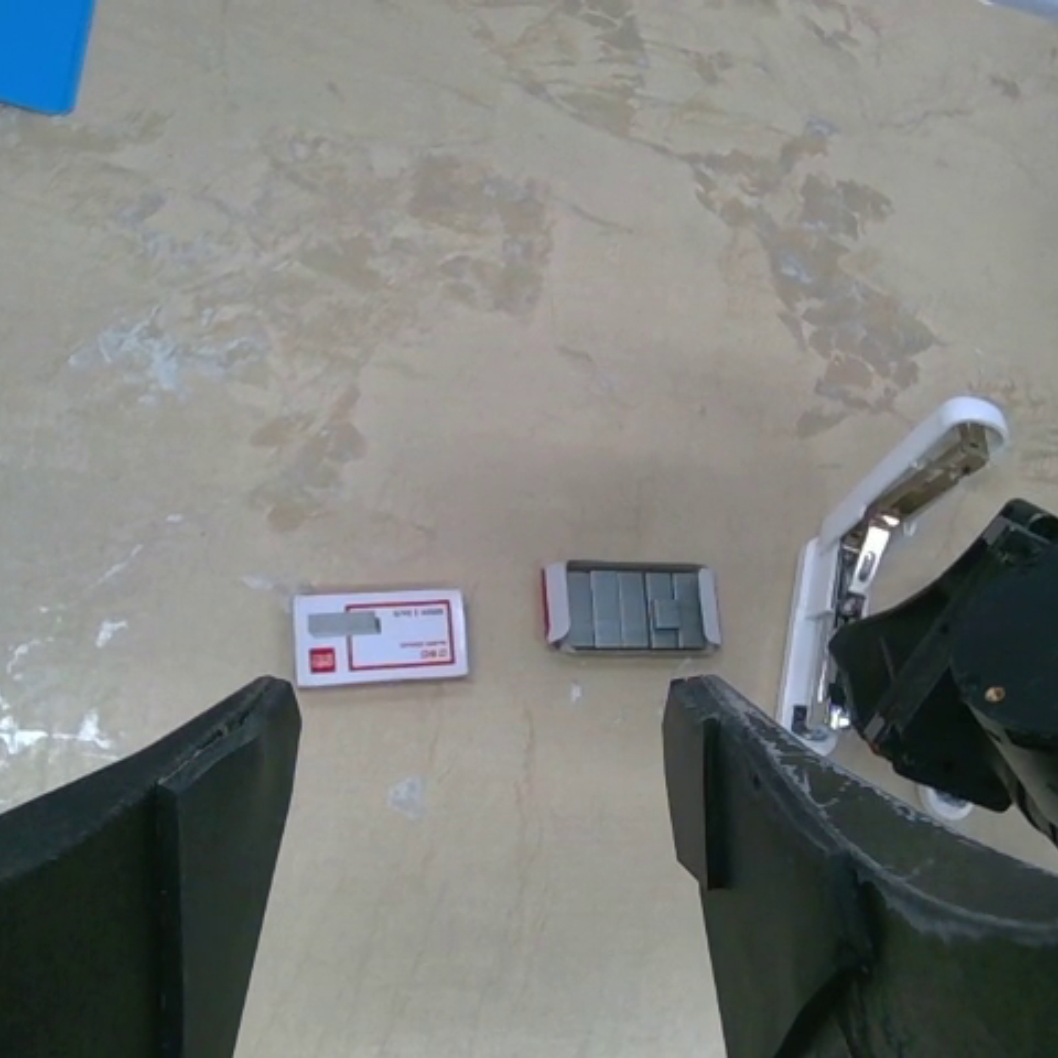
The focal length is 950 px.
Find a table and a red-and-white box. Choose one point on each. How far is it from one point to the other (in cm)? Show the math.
Table: pixel (699, 265), depth: about 49.7 cm
Red-and-white box: pixel (380, 635), depth: about 38.1 cm
Difference across the image: about 23.4 cm
Depth difference = 49.7 - 38.1 = 11.6 cm
Distance = sqrt(difference across the image^2 + depth difference^2) = sqrt(23.4^2 + 11.6^2) = 26.1 cm
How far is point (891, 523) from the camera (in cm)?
42.2
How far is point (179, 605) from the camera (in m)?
0.377
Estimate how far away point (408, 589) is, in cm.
40.6
